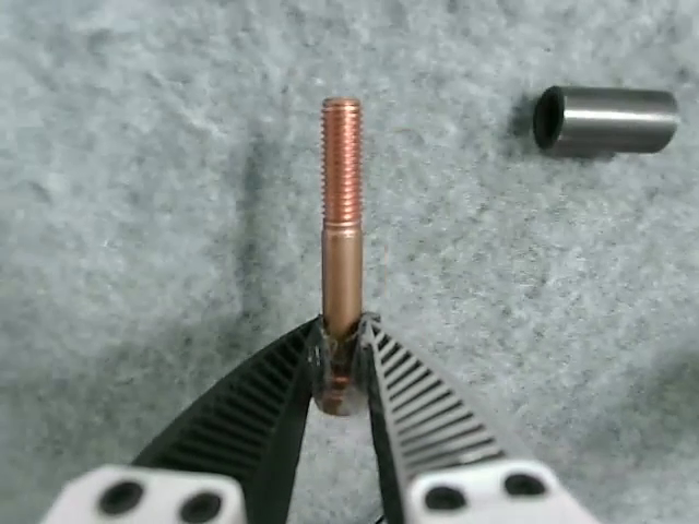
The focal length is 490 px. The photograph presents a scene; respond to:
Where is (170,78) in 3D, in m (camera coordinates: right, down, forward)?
(-0.047, -0.048, 0.130)

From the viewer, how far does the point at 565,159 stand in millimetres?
153

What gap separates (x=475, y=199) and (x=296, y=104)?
6.2 centimetres

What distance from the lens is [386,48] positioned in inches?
5.25

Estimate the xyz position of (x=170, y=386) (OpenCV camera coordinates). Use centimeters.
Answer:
(-6.1, 4.3, 16.9)

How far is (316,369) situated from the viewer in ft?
0.394

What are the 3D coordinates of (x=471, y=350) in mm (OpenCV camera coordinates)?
(44, 32, 179)

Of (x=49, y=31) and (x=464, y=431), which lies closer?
(x=464, y=431)

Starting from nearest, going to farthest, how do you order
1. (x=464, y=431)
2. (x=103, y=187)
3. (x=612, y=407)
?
(x=464, y=431)
(x=103, y=187)
(x=612, y=407)

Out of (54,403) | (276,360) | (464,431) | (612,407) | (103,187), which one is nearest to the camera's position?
(464,431)

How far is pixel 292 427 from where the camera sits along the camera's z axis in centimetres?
10.2

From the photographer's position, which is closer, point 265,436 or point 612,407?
point 265,436

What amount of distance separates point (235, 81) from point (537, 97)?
0.086m

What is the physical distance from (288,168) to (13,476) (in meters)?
0.151

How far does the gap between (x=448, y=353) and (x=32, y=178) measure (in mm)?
142

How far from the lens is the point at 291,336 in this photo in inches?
4.73

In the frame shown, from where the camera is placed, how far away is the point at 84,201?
140mm

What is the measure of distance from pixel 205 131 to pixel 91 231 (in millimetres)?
45

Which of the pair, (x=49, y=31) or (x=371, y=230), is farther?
(x=371, y=230)

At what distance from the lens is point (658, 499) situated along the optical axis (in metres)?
0.229

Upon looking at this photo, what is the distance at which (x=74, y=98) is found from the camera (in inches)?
5.07

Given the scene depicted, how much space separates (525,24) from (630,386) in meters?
0.145

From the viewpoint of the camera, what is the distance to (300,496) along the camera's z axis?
7.85 inches
